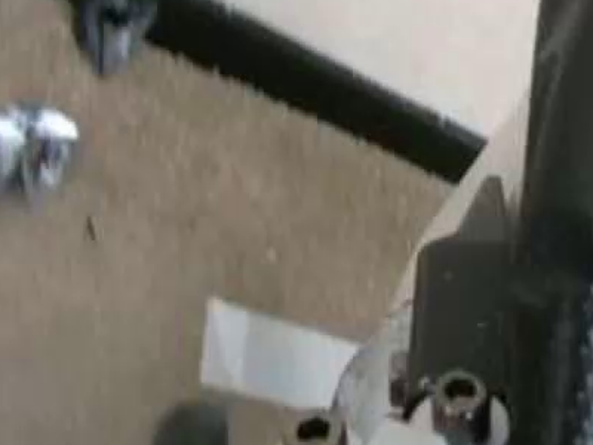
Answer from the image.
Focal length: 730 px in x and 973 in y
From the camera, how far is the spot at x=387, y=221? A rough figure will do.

66 cm or so.

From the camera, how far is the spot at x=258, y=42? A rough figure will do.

63 cm or so.

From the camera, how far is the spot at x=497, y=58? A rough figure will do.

59 cm or so.

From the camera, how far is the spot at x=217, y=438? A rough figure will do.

53 cm or so.

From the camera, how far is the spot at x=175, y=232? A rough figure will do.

58 cm or so.

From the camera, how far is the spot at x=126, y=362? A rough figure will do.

53 cm or so.

